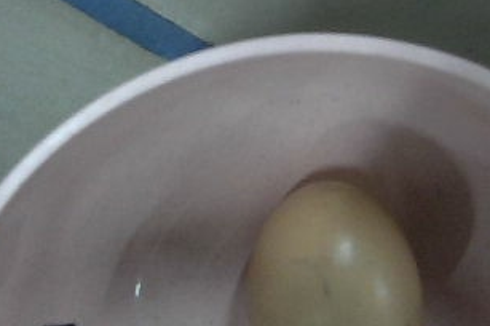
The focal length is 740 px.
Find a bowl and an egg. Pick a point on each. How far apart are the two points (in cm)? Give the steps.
Bowl: at (118, 232), depth ≈ 18.9 cm
Egg: at (331, 274), depth ≈ 16.9 cm
Offset in the image plane ≈ 5.2 cm
Depth offset = 18.9 - 16.9 = 2.0 cm
Distance = sqrt(offset in the image plane^2 + depth offset^2) = sqrt(5.2^2 + 2.0^2) = 5.6 cm
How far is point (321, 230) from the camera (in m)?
0.172
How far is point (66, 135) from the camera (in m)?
0.132
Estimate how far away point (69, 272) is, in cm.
18.1
